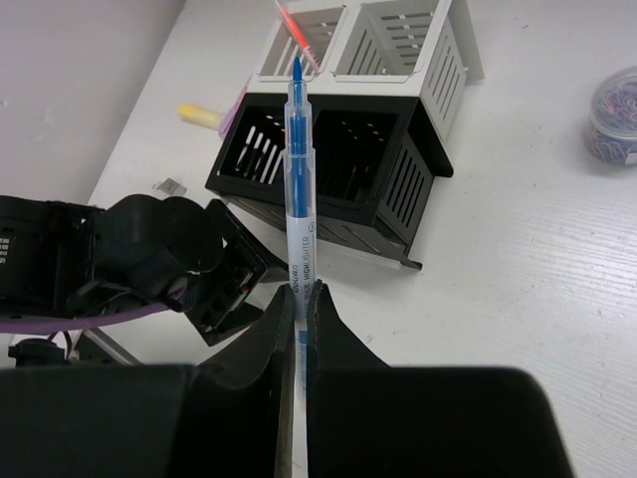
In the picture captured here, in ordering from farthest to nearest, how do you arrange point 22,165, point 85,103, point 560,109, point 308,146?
point 85,103 > point 22,165 > point 560,109 > point 308,146

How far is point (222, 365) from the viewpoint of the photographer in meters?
0.074

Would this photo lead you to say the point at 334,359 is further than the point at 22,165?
No

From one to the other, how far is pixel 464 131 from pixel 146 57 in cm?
68.7

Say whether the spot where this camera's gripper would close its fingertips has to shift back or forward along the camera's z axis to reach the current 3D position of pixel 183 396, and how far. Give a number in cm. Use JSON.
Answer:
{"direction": "back", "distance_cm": 11.6}

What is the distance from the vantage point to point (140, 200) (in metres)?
0.241

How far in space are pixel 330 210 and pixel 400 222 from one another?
0.074m

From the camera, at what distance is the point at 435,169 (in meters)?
0.393

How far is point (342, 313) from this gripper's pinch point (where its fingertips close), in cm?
27.0

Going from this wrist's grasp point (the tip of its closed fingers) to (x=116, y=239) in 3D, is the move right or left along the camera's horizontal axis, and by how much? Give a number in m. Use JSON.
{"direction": "left", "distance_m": 0.118}

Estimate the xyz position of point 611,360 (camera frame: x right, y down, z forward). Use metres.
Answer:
(0.218, 0.089, 0.291)

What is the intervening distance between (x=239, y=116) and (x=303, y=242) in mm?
295

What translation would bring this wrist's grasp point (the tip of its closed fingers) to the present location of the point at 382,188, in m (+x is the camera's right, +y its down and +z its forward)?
(0.050, -0.057, 0.134)

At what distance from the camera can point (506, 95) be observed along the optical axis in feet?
1.294

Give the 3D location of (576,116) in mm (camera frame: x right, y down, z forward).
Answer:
(235, -115, 356)

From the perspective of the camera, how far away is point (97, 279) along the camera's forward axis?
240 mm

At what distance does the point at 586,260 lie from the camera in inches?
12.54

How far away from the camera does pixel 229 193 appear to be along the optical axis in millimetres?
363

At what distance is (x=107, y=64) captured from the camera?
0.742 metres

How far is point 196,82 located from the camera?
0.678 meters

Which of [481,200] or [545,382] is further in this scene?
[481,200]

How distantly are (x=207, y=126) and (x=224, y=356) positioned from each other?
597 mm

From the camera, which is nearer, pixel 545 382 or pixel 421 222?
pixel 545 382

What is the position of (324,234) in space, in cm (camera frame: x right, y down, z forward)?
(0.5, -0.7, 38.9)

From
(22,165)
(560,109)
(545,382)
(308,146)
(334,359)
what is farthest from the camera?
(22,165)

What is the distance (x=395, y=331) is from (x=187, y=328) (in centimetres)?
28.5

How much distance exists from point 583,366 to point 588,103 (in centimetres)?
23.3
